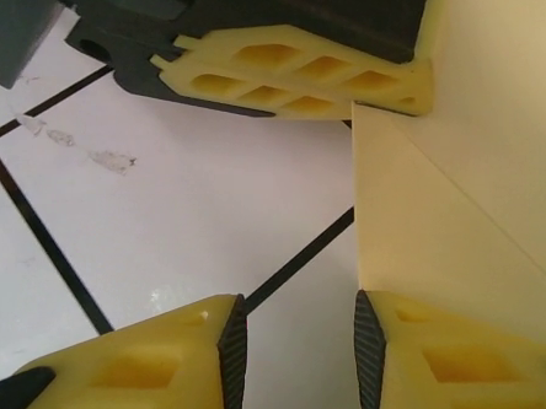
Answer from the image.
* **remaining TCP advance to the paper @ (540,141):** 8.2 cm
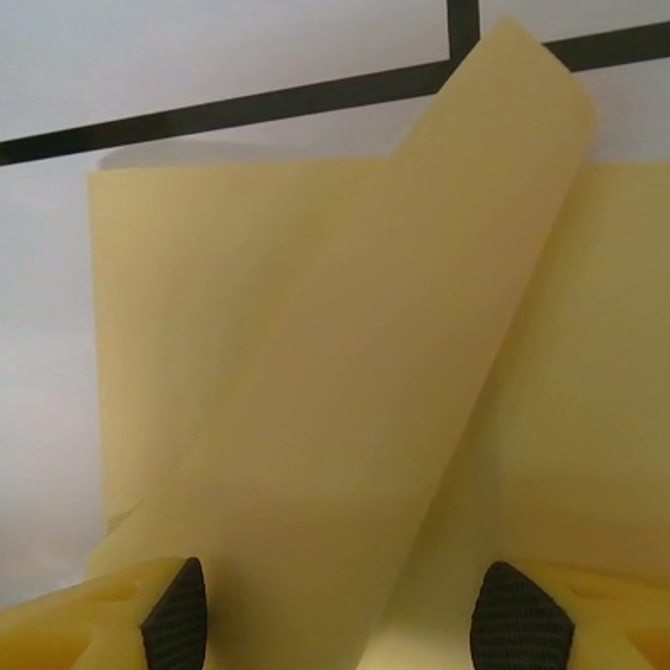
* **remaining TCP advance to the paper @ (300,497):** 1.0 cm
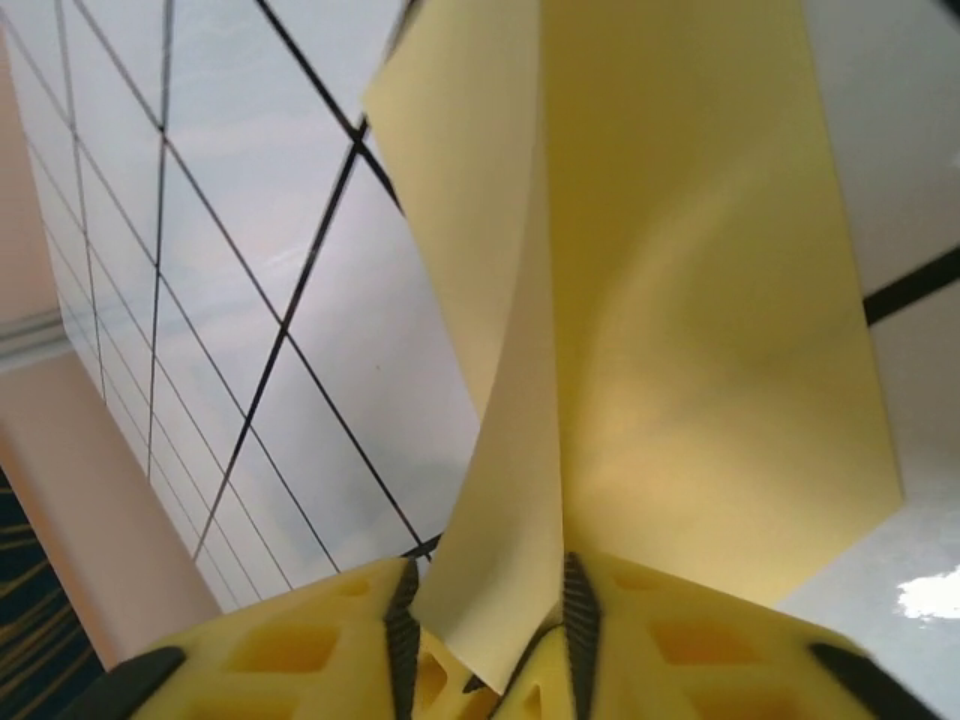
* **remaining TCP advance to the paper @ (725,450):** 2.4 cm
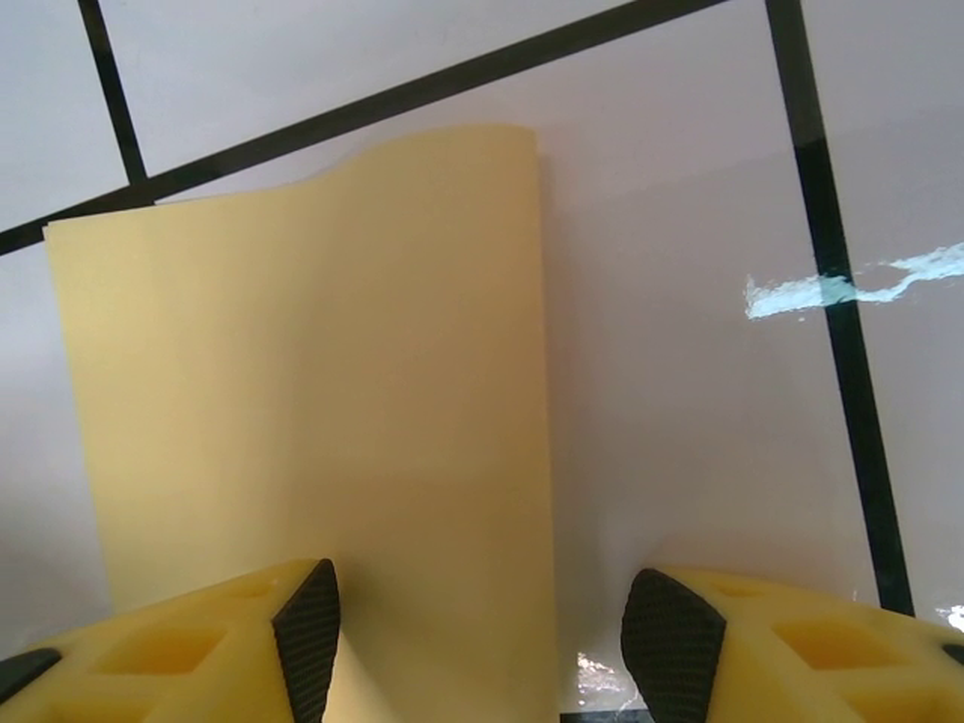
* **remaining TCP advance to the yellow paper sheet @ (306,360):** 1.3 cm
